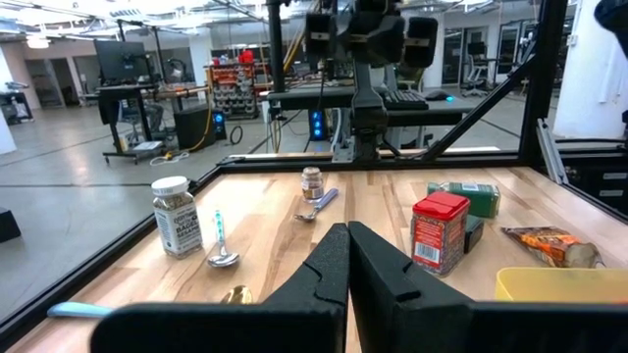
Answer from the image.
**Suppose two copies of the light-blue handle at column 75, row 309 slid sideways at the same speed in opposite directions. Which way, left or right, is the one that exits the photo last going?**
Right

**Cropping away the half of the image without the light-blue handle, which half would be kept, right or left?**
Left

